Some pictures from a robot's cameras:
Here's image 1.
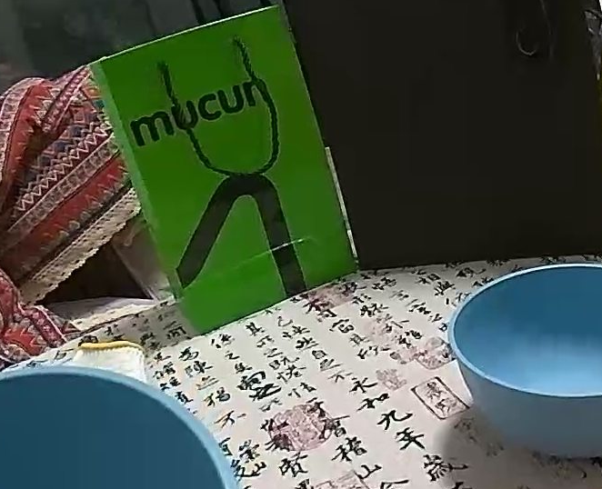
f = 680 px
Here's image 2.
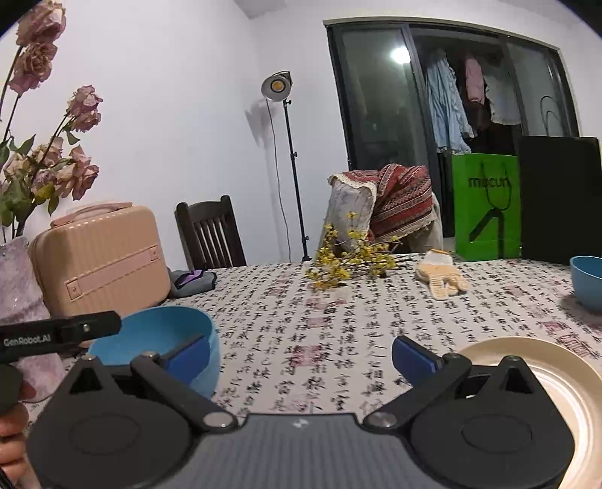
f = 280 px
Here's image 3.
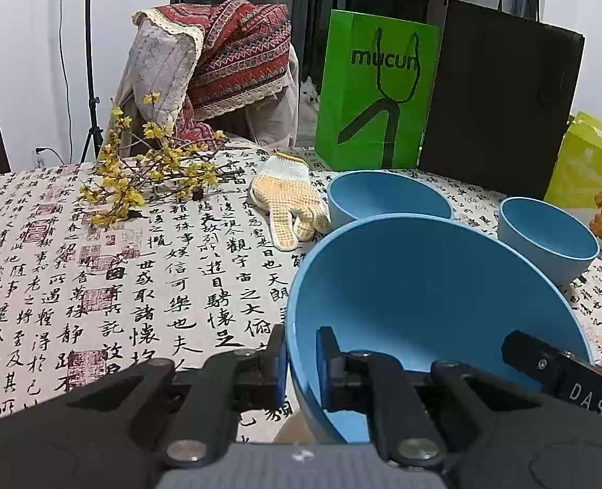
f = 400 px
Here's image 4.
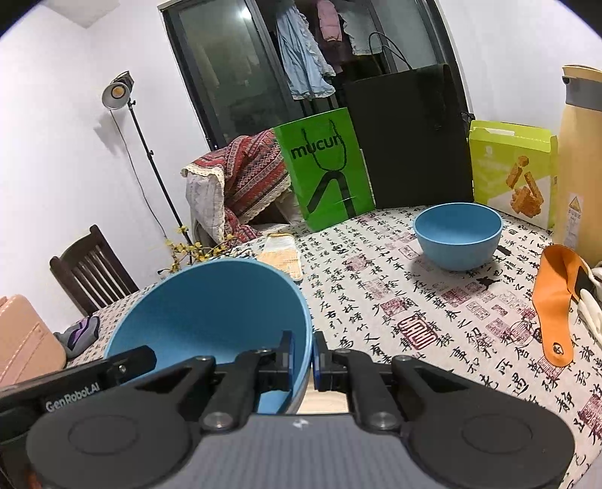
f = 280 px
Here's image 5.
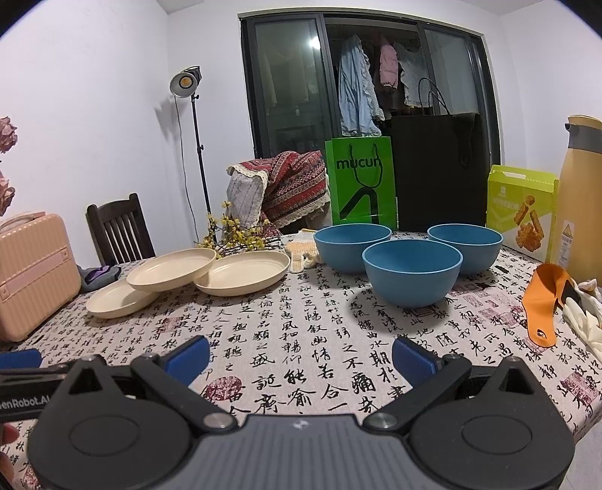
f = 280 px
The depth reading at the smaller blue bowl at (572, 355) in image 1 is 43.4 centimeters.
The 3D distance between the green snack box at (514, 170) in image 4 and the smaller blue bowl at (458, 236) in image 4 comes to 20.2 centimeters.
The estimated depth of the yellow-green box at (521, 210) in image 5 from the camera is 49.4 centimeters.
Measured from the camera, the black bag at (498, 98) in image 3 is 60.4 centimeters away.
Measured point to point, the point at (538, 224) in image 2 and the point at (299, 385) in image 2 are 71.1 centimeters apart.
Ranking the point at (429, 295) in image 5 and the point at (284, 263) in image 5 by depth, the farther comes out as the point at (284, 263) in image 5.
